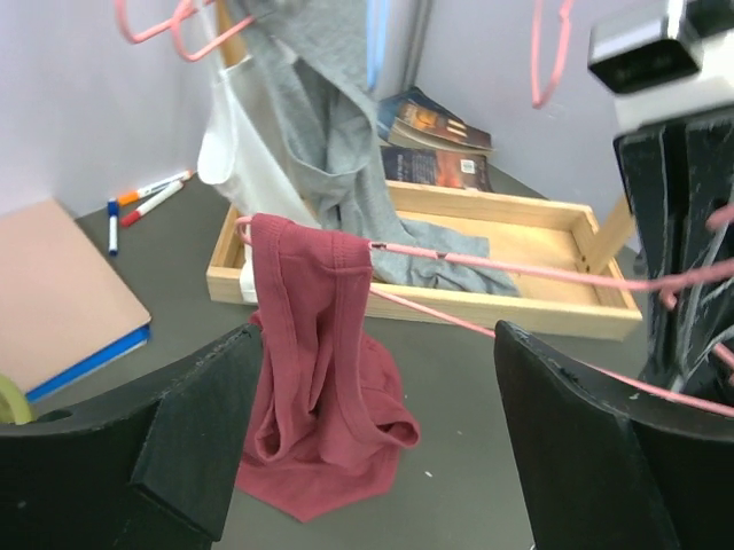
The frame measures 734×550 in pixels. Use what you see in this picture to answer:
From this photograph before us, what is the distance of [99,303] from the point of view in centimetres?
53.2

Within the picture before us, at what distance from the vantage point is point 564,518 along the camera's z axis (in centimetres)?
9.4

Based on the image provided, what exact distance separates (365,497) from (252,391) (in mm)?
356

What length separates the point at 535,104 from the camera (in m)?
0.83

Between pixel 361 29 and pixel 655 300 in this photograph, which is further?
pixel 361 29

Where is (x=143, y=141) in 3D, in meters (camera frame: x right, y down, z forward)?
(-0.334, -0.196, 0.647)

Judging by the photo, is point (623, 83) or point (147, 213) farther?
point (147, 213)

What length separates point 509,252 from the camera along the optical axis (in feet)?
2.34

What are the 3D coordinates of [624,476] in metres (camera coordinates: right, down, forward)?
(0.040, 0.032, 0.071)

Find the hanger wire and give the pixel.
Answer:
[515, 269]

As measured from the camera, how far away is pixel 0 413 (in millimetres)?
331

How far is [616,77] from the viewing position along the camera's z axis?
0.23 meters

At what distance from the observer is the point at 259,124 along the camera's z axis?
41.5 centimetres

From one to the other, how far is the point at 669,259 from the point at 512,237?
52.8 centimetres

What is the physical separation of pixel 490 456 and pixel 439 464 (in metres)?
0.06

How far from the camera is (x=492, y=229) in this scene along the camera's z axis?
0.74 m

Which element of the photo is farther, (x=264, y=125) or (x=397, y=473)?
(x=397, y=473)

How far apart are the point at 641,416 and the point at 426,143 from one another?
81.9 centimetres
